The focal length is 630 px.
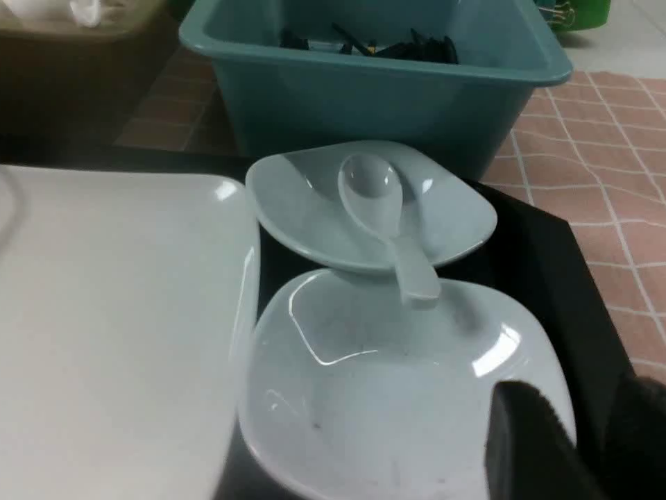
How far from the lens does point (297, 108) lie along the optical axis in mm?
395

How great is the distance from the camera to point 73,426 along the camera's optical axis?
0.25 meters

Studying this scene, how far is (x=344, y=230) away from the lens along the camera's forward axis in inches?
14.01

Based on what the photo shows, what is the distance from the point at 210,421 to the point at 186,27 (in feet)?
0.77

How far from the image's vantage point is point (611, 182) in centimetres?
43.6

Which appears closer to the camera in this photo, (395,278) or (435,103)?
(395,278)

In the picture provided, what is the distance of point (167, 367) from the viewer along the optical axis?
0.28 metres

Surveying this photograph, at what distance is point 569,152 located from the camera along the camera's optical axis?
0.47 meters

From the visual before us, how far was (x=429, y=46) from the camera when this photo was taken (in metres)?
0.59

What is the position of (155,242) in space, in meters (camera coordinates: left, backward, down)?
(0.095, -0.338, -0.004)

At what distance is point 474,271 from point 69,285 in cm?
21.2

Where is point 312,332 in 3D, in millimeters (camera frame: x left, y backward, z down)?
(9, -285, 37)

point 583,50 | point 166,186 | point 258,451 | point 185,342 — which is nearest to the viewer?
point 258,451

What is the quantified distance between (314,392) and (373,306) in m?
0.05

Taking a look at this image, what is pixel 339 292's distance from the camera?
29.6 cm

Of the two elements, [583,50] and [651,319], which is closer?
[651,319]

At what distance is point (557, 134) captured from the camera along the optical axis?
490mm

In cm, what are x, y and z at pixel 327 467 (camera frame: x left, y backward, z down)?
(0.2, -24.8, 8.6)

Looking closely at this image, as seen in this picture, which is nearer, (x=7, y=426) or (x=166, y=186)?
(x=7, y=426)

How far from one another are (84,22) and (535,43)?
27.1cm

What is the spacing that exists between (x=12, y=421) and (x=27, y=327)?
2.02 inches

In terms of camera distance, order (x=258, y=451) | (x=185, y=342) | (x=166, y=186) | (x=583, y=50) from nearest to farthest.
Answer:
(x=258, y=451) < (x=185, y=342) < (x=166, y=186) < (x=583, y=50)

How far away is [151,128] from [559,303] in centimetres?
29.7
